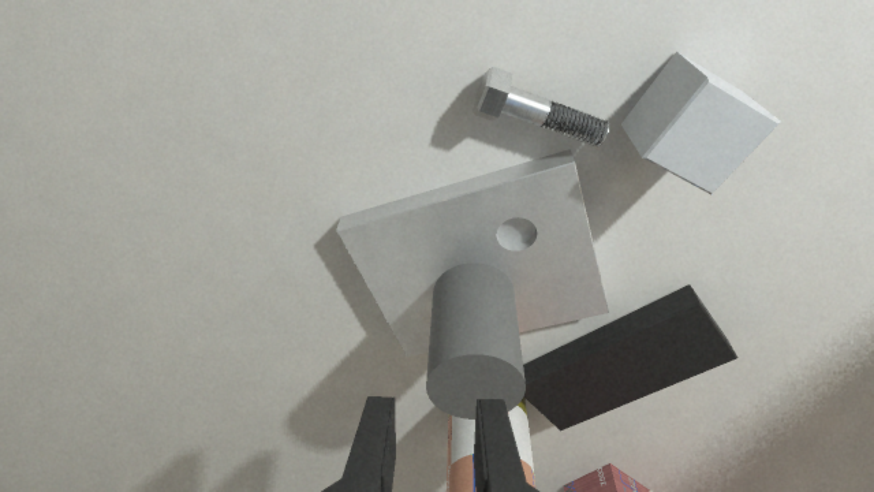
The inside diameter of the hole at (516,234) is 1.6 cm.
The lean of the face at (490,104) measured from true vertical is 89 degrees.
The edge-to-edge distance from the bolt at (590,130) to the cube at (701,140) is 0.7 cm.
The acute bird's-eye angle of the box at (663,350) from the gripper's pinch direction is 40 degrees.
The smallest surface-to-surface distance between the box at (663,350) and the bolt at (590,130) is 8.9 cm.
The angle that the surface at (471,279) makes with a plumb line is 0 degrees.
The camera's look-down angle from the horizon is 54 degrees.
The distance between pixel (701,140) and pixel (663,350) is 11.5 cm.
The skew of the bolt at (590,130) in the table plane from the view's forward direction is 74 degrees.
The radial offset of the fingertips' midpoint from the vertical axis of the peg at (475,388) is 1.9 cm.
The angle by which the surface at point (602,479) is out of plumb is 0 degrees.
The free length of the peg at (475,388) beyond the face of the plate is 5.2 cm.
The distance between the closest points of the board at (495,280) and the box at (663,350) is 1.5 cm.
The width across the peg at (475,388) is 3.6 cm.
